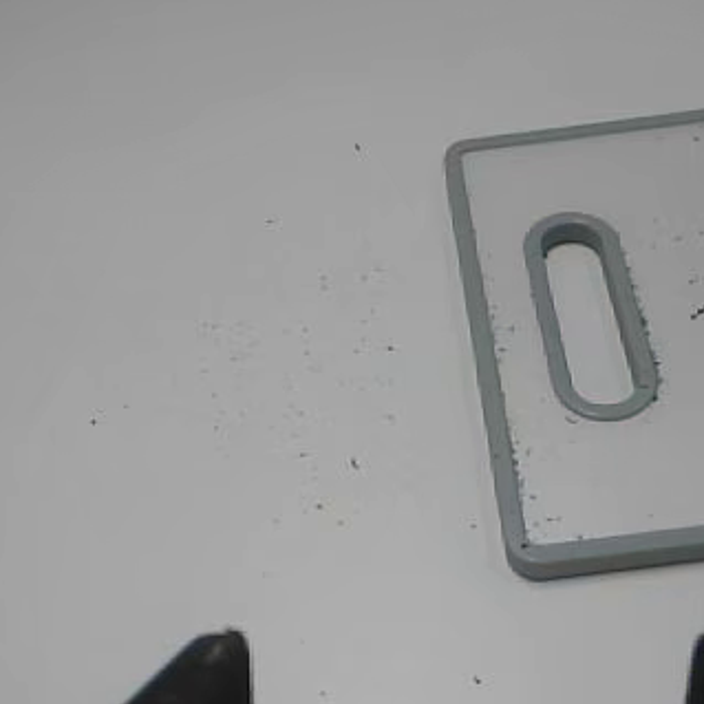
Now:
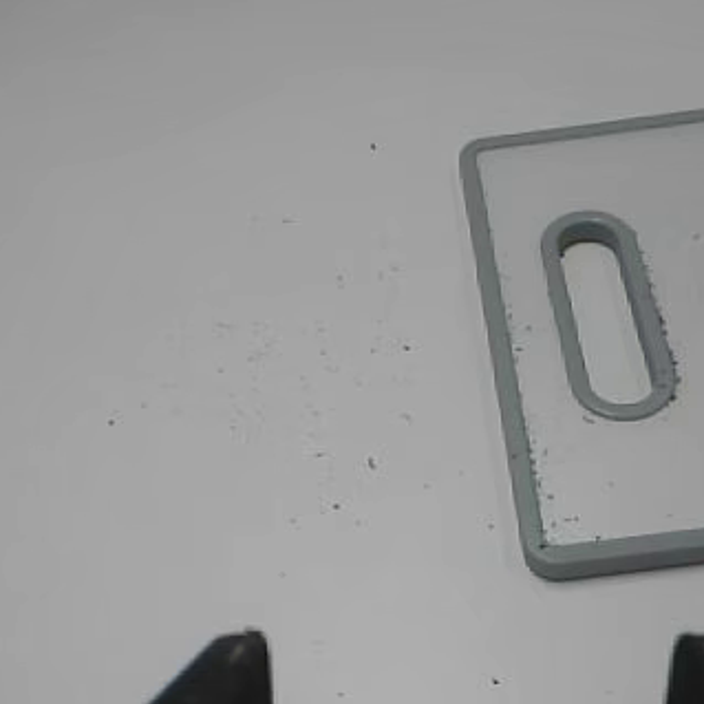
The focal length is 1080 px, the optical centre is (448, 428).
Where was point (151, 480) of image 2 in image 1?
[133, 479]
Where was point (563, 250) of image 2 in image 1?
[547, 251]
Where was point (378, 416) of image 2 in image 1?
[361, 416]
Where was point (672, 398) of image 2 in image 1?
[654, 398]
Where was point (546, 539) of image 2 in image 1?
[528, 539]
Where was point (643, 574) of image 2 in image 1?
[625, 574]
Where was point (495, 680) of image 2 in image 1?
[477, 680]
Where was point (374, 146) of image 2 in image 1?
[358, 147]
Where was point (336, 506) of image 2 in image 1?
[319, 506]
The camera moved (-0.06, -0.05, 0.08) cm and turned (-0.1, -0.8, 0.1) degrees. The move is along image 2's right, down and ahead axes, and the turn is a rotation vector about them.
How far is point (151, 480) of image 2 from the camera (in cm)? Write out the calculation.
Same point in image 1: (133, 479)
Lens distortion: small
Without the rotation = (133, 479) rotated by (0.1, 0.8, -0.1) degrees = (149, 477)
Shift in y = 477 - 480 = -3 px, too small to triangulate
Estimated depth ≈ 41.0 cm
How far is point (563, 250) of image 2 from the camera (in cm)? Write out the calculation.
Same point in image 1: (547, 251)
Lens distortion: small
Without the rotation = (547, 251) rotated by (0.1, 0.8, -0.1) degrees = (562, 249)
Shift in x = 562 - 563 = -1 px, too small to triangulate
Estimated depth ≈ 46.0 cm
